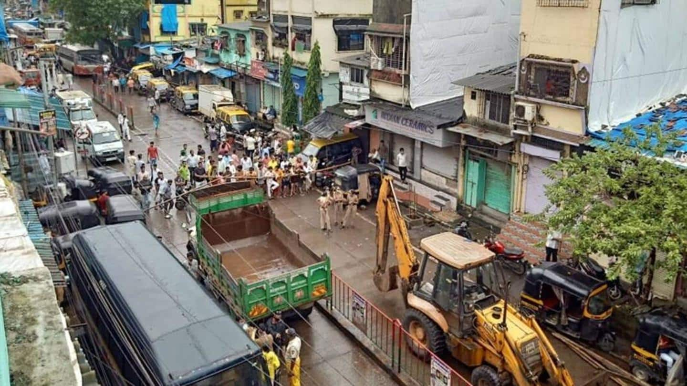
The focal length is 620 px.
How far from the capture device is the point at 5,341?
5.36 metres

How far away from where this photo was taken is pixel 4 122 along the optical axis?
71.6ft

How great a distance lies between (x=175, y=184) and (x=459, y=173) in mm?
10926

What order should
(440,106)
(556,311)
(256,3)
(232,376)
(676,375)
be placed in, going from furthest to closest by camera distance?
(256,3) > (440,106) > (556,311) > (676,375) > (232,376)

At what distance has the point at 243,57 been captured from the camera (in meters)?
39.3

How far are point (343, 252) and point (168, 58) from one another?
33.4m

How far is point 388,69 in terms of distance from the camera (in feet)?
80.2

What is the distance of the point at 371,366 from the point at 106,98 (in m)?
34.9

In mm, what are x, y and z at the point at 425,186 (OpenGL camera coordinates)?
(3117, 236, -23719)

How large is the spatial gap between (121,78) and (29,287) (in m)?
45.9

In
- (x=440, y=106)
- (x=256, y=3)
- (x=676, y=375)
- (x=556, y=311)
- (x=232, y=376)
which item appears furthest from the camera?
(x=256, y=3)

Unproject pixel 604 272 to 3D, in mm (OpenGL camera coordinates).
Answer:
(6338, -1937, -15133)

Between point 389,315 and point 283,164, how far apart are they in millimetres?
11379

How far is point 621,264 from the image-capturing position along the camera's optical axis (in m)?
12.1

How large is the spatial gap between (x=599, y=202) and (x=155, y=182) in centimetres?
1643

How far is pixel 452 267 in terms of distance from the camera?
12.1 meters

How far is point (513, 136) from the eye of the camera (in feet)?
63.5

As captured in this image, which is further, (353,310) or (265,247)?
(265,247)

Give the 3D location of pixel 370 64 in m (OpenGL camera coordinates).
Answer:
(1.09, 5.22, -25.20)

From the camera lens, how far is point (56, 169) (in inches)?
925

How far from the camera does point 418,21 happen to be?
74.2ft

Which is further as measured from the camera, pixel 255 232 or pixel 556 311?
pixel 255 232

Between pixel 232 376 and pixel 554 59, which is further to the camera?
pixel 554 59
